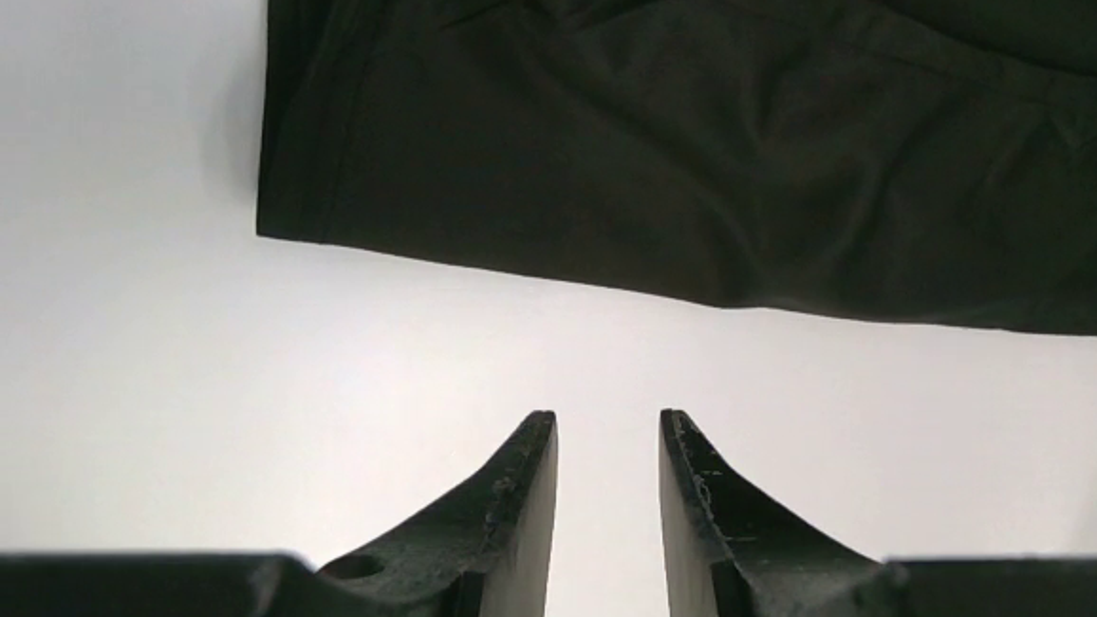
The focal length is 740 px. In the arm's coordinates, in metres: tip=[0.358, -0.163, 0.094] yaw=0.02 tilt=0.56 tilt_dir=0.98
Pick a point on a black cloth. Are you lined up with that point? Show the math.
Black cloth: pixel (849, 97)
Going straight down, the gripper lands at: (505, 295)
Offset right in the image ≈ 0.102 m
Offset up in the image ≈ 0.054 m
Image right, in the arm's axes = (cos(yaw), sin(yaw)) = (cos(0.02), sin(0.02)) = (1.000, 0.020)
Image up, in the arm's axes = (-sin(yaw), cos(yaw)) = (-0.020, 1.000)
Move = offset right · image right + offset up · image up = 0.102 · (1.000, 0.020) + 0.054 · (-0.020, 1.000) = (0.101, 0.056) m
New position = tip + move = (0.358, -0.163) + (0.101, 0.056) = (0.459, -0.107) m
Distance to move = √(0.101² + 0.056²) = 0.115 m
Lined up (within 0.02 m)? 0.115 ≥ 0.02, so no
